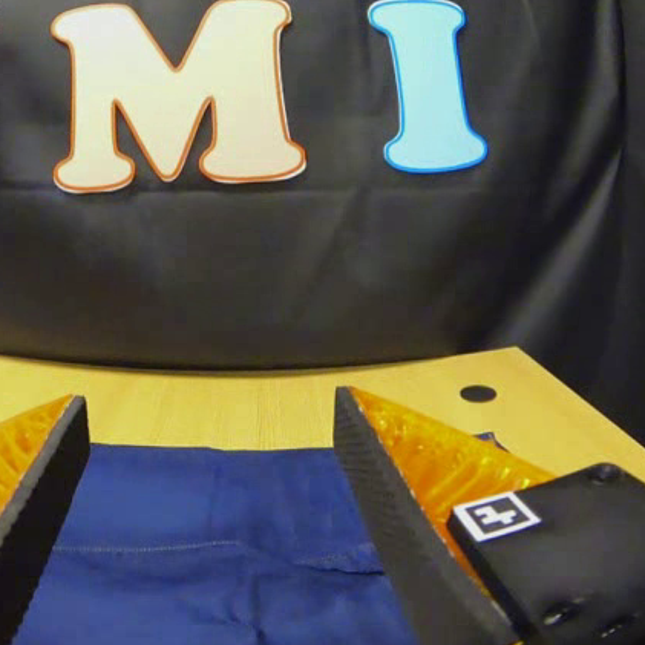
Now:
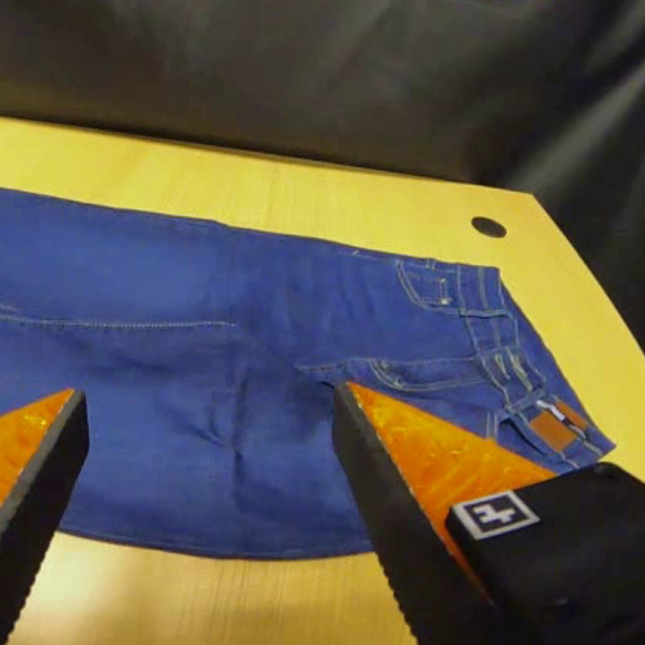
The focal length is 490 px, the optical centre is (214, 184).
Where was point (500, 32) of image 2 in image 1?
[455, 211]
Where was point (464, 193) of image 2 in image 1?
[449, 366]
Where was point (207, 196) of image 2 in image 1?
[200, 426]
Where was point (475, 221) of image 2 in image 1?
[464, 391]
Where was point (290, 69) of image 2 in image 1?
[259, 291]
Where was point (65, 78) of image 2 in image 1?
[42, 317]
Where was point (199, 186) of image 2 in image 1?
[190, 416]
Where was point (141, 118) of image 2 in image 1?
[122, 351]
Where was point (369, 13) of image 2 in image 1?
[326, 226]
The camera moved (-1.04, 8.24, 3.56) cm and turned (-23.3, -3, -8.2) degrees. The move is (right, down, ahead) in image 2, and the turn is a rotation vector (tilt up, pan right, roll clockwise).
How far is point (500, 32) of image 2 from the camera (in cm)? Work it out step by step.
In image 1: (455, 211)
Lens distortion: too large to triangulate
Depth by eye ~ 60.2 cm
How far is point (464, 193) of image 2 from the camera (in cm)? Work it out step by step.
In image 1: (449, 366)
Lens distortion: too large to triangulate
Depth by eye ~ 70.3 cm
